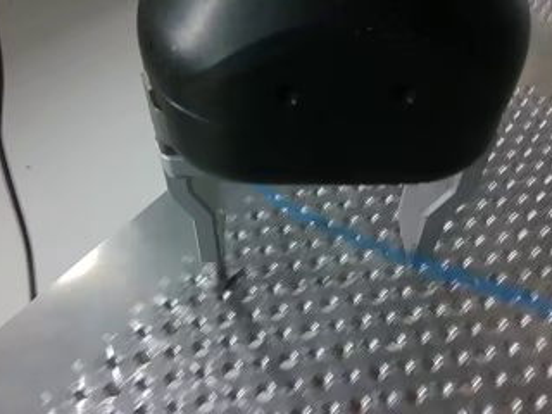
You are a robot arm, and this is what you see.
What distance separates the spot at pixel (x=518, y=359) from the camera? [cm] 26.3
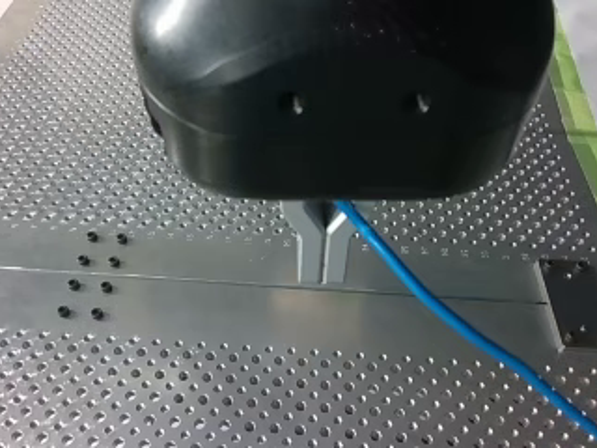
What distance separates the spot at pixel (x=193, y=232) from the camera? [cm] 58.0
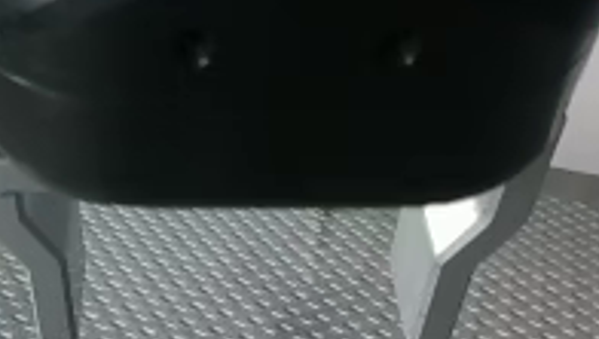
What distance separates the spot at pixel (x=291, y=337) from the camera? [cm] 58.5
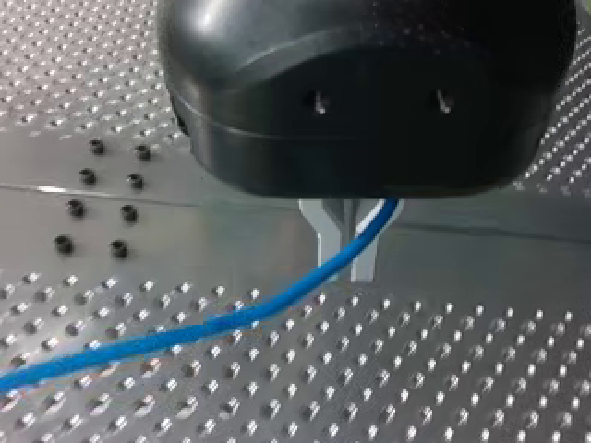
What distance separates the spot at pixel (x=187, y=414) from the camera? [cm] 26.6
